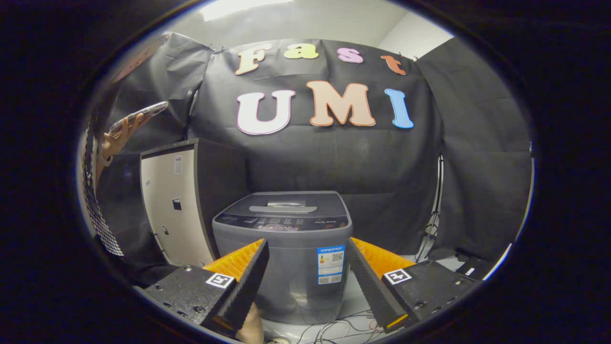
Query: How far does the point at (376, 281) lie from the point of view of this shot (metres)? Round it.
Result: 0.07
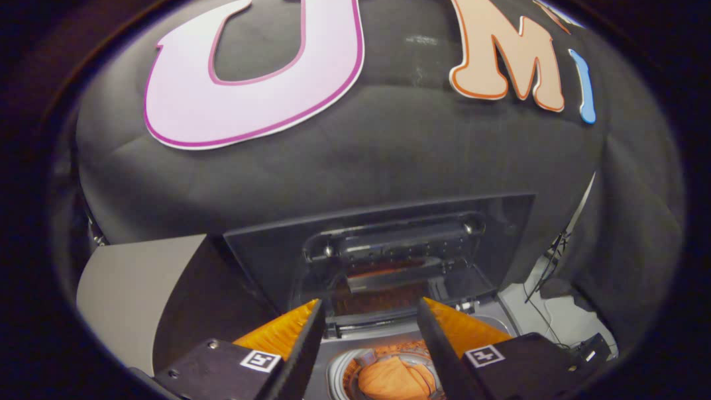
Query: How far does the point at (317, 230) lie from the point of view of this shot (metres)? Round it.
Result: 0.23
